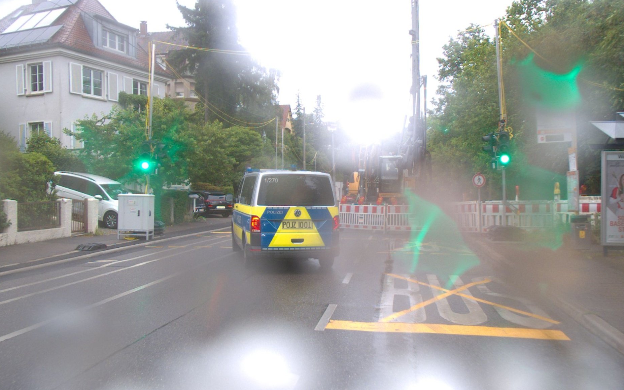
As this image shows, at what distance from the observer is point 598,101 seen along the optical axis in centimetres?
1700

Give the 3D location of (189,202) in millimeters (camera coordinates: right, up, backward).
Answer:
(-5753, -332, -25647)

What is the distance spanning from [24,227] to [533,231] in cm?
1462

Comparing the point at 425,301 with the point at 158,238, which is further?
the point at 158,238

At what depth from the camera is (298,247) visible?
33.3ft

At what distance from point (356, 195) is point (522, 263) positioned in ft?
49.7

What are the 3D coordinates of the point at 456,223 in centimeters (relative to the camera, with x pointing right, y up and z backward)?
(500, -95, -1873)

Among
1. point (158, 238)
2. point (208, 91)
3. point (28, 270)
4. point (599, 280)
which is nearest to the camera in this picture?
point (599, 280)

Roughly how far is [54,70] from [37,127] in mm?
3290

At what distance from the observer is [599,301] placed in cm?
724

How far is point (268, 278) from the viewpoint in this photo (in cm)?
990

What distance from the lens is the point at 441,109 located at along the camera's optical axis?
1847 inches

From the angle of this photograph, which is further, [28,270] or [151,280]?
[28,270]

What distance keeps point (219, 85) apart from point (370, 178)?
17.8 meters

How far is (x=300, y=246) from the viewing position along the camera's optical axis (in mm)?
10065

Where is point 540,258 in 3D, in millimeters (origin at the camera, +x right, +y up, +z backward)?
(4871, -1297, -11588)

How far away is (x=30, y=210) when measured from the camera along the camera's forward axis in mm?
14827

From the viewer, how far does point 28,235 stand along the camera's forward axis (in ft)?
47.4

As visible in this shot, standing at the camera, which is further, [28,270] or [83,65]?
[83,65]

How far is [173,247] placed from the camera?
49.8 ft

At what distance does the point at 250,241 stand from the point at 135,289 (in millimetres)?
2466

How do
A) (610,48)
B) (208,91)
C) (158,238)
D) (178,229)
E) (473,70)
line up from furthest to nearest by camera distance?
(208,91)
(473,70)
(178,229)
(158,238)
(610,48)

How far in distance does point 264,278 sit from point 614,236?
7806 mm
